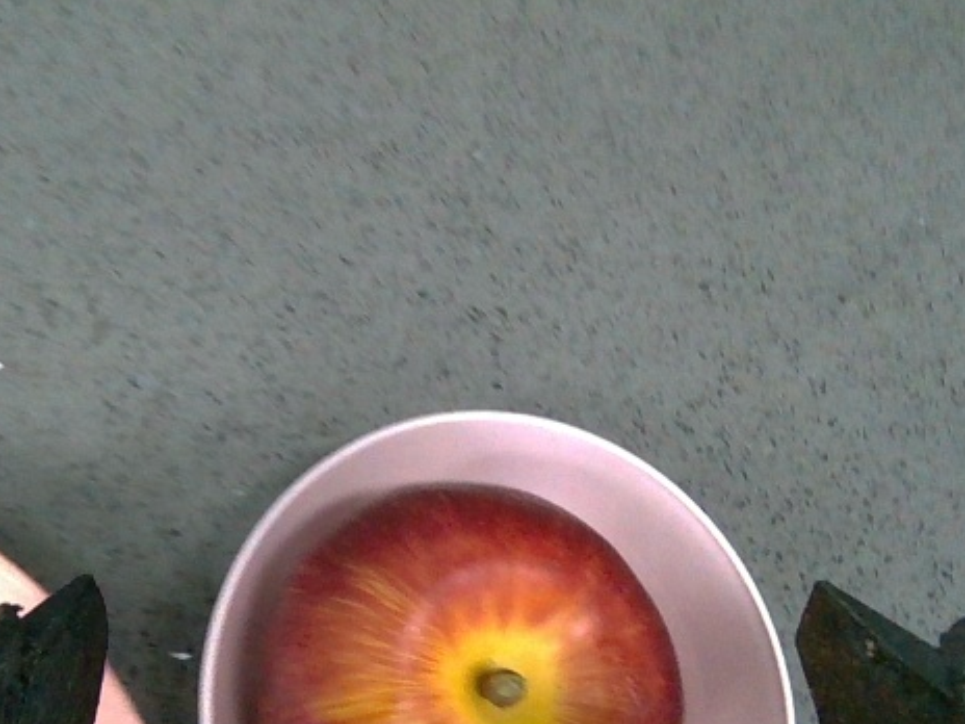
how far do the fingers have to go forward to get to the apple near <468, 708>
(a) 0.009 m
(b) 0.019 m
b
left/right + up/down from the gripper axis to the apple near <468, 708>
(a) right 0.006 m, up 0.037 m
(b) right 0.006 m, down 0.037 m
b
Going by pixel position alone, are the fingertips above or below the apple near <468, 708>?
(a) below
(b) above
b
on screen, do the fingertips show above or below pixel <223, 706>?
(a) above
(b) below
a
